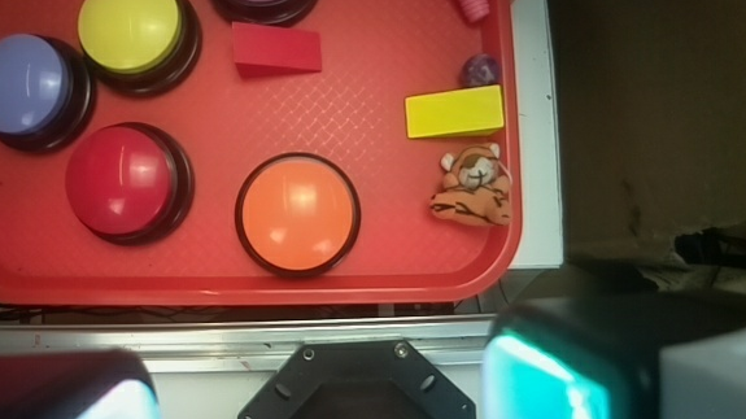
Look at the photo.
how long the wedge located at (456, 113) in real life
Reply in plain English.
The longest measurement of the wedge located at (456, 113) is around 0.065 meters.
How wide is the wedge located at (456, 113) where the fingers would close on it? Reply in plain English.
To grasp the wedge located at (456, 113), the gripper must open about 0.032 meters.
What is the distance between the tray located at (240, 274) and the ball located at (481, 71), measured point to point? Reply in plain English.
A straight line from the tray located at (240, 274) to the ball located at (481, 71) would be 0.221 meters long.
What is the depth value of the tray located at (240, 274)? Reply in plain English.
The distance between the lens and the tray located at (240, 274) is 0.304 meters.
